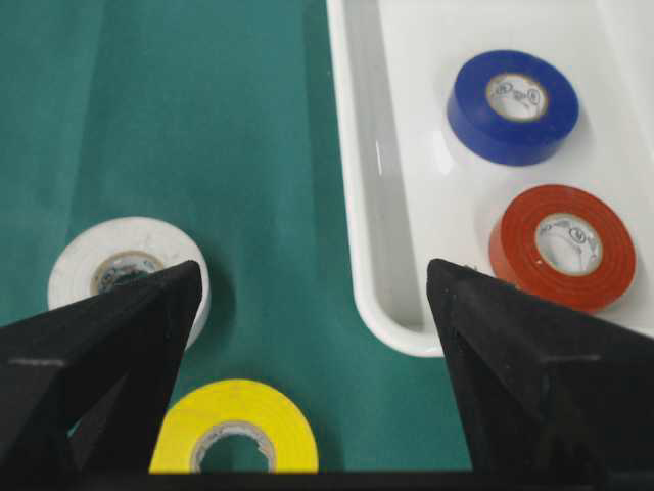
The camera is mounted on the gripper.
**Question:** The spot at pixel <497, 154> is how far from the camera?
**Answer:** Approximately 38.0cm

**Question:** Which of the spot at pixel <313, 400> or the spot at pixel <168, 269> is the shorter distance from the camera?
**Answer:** The spot at pixel <168, 269>

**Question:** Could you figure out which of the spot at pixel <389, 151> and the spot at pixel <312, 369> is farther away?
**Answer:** The spot at pixel <389, 151>

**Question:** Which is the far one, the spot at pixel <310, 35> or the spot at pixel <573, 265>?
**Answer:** The spot at pixel <310, 35>

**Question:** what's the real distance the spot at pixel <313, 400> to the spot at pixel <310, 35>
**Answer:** Approximately 22.8cm

